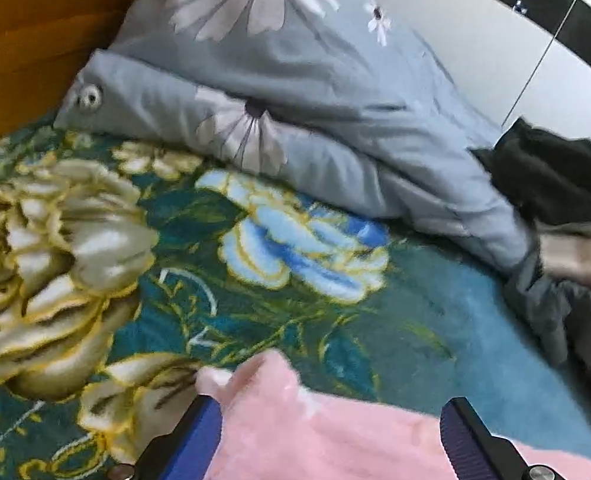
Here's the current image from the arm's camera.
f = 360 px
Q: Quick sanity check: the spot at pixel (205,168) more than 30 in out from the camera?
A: no
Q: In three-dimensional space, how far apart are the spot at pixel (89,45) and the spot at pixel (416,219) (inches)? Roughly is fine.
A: about 19 in
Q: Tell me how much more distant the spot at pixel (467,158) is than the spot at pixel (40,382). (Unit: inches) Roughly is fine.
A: about 9 in
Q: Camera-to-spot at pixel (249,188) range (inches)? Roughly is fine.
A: about 14 in
